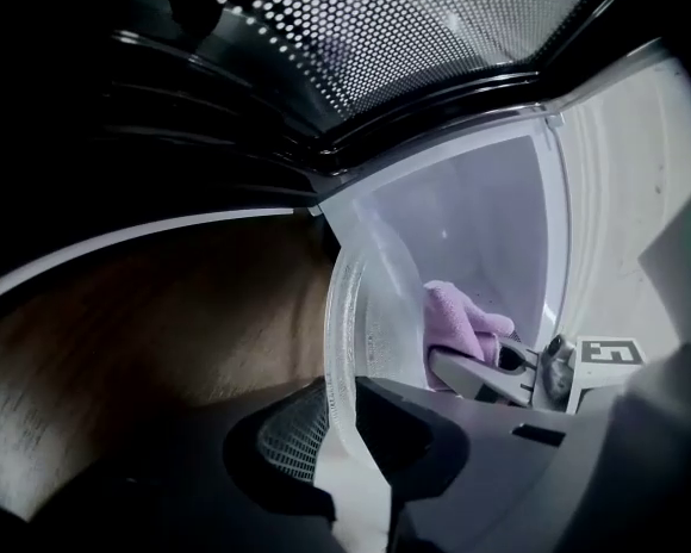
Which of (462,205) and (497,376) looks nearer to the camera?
(497,376)

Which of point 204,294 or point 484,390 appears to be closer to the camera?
point 204,294

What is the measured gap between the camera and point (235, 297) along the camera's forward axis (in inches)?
3.44

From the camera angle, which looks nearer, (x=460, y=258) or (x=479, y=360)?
(x=479, y=360)

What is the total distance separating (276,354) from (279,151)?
0.348ft

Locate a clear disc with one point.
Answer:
[371,303]

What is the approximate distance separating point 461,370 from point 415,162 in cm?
17.7

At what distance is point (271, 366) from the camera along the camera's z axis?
93 millimetres

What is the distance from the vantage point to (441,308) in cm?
13.7

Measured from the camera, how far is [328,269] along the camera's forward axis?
18.9 centimetres

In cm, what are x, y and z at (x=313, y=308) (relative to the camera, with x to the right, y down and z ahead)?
(-2.7, 2.6, 14.8)

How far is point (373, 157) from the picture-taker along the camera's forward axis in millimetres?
101

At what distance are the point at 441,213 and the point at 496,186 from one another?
0.136 m

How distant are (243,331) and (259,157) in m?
0.082

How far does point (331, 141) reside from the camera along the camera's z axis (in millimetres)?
88

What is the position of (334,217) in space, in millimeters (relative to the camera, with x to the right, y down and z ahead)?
(-11, -58, 172)

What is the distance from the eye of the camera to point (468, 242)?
0.371m

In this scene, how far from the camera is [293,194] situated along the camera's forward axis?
10.6 cm
